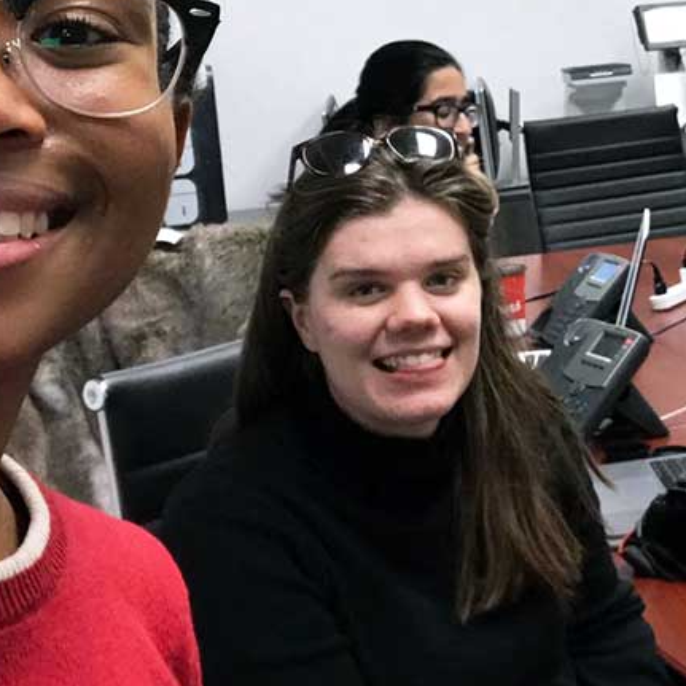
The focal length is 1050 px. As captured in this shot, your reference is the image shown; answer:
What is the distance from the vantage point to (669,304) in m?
2.73

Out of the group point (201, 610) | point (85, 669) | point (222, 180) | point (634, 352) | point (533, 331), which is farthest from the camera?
point (222, 180)

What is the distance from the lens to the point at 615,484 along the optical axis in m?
1.71

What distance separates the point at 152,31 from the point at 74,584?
0.32 m

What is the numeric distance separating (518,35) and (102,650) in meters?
4.42

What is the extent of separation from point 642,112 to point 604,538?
2.67 meters

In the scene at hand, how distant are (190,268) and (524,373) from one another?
79cm

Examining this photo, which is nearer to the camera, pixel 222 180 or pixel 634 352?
pixel 634 352

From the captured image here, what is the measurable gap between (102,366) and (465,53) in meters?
3.10

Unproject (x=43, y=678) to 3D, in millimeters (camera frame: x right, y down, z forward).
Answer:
(-155, 173, 555)

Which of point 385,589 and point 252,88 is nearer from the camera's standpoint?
point 385,589

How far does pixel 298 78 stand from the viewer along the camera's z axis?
4454mm

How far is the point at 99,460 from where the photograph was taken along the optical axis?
1974mm

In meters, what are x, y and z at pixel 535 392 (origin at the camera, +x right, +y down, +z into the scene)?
(0.26, 0.06, 1.45)

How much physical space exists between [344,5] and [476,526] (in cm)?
359

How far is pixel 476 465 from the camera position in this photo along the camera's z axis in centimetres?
132

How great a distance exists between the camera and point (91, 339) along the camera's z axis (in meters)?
1.98

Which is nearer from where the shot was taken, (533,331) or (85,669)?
(85,669)

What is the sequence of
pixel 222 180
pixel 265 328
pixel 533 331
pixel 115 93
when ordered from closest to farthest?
pixel 115 93
pixel 265 328
pixel 533 331
pixel 222 180

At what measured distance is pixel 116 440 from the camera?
5.26ft

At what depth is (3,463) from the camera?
25.0 inches

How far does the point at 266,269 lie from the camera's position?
140cm

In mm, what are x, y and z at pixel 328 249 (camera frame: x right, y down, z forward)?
(-18, -119, 1323)
